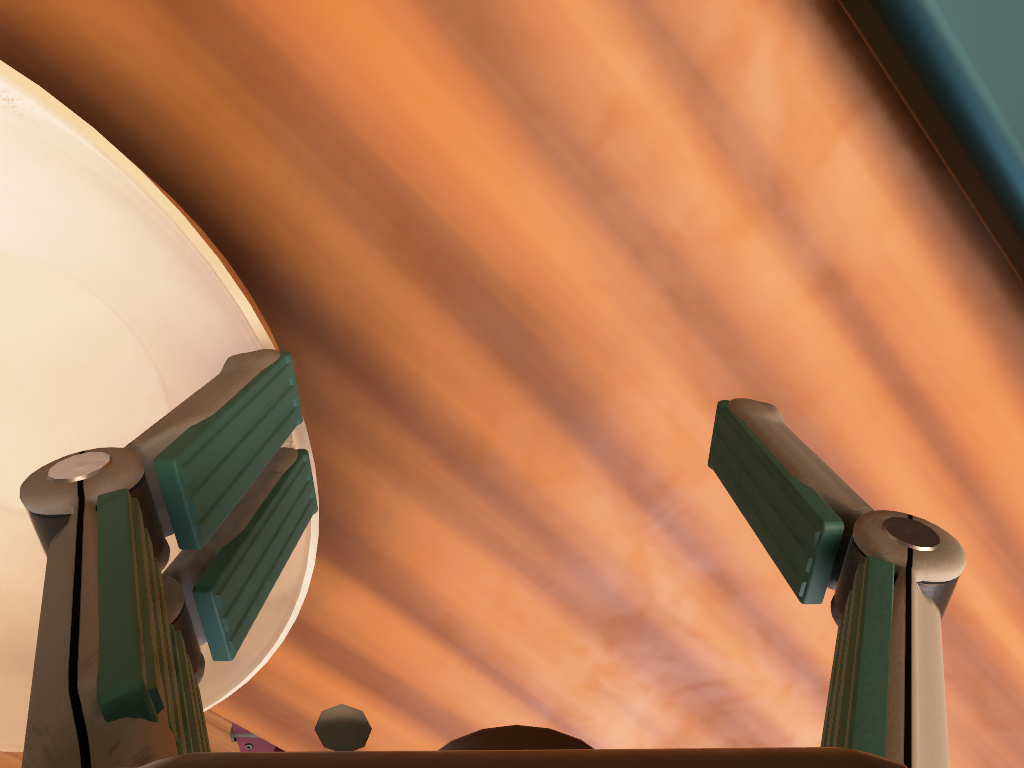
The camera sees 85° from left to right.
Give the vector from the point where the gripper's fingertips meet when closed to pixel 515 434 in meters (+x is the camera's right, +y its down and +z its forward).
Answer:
(0.002, 0.004, 0.082)

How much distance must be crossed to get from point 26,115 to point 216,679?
0.591 ft

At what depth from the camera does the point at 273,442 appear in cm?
12.0

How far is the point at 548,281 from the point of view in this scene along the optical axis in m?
0.190

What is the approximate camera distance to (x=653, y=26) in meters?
0.161

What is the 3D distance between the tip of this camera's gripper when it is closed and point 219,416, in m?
0.061

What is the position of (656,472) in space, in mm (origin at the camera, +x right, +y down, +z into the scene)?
(57, 35, 221)

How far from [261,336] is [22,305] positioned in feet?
0.365

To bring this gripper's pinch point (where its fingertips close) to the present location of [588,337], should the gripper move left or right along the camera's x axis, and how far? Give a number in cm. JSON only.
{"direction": "right", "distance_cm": 2.8}

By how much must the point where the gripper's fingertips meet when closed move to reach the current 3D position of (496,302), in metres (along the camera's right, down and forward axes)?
(-0.005, -0.043, 0.061)

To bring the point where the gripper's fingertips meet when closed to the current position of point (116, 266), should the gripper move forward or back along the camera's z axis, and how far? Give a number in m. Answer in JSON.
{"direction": "forward", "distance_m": 0.044}

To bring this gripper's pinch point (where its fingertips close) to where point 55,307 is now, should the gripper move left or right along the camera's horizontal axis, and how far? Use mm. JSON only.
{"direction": "left", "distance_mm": 151}

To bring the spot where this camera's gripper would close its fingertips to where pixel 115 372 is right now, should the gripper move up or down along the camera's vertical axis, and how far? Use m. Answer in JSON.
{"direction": "up", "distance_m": 0.019}

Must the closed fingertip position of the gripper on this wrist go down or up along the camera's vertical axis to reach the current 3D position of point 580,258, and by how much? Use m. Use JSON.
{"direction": "up", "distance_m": 0.057}

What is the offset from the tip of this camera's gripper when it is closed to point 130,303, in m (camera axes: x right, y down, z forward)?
(-0.123, -0.042, 0.051)

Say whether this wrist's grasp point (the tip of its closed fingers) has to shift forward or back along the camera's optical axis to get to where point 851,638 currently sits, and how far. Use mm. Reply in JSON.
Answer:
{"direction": "back", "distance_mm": 58}

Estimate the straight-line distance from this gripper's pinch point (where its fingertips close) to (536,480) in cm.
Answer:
9.4

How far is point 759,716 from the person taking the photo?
0.279m

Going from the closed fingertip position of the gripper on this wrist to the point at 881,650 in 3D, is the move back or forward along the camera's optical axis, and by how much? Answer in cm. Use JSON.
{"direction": "back", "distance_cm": 6.2}

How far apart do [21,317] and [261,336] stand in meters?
0.113
